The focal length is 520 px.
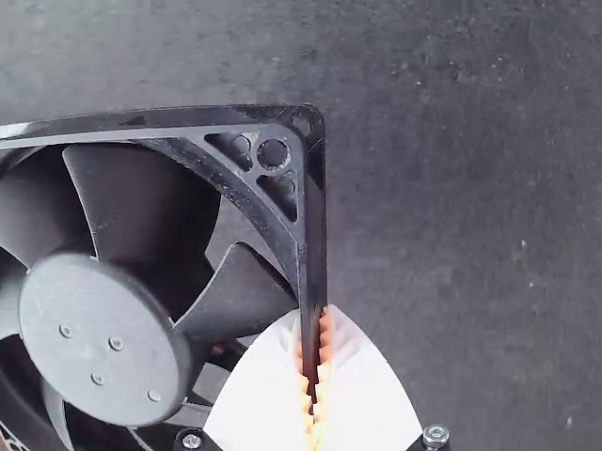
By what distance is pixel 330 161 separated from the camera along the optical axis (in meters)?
0.181

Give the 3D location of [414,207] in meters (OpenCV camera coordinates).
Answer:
(0.037, -0.010, 0.180)

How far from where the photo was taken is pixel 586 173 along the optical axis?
160 mm

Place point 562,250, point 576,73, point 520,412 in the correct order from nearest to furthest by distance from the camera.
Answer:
point 576,73, point 562,250, point 520,412

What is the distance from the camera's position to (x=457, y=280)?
0.611 feet

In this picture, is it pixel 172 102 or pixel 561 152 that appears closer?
pixel 561 152

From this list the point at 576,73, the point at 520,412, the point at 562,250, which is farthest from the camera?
the point at 520,412

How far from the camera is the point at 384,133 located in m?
0.172

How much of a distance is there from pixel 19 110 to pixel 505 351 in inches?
9.49

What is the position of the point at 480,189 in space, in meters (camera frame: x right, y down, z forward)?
(0.060, -0.017, 0.172)

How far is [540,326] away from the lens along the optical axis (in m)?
0.185

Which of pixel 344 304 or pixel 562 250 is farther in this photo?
pixel 344 304

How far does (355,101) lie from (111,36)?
0.100 m

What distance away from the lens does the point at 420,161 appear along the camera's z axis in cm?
17.3

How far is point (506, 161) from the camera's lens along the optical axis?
0.545 feet

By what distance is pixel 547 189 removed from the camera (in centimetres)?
16.6

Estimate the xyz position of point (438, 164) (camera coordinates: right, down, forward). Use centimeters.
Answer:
(4.5, -2.5, 17.2)

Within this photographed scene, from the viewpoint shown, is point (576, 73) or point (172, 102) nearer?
point (576, 73)

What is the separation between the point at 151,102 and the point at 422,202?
0.108m

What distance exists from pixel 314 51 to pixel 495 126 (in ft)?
0.218

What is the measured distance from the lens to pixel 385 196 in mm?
181

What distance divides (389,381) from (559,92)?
11.3cm

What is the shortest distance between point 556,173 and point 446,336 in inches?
3.05
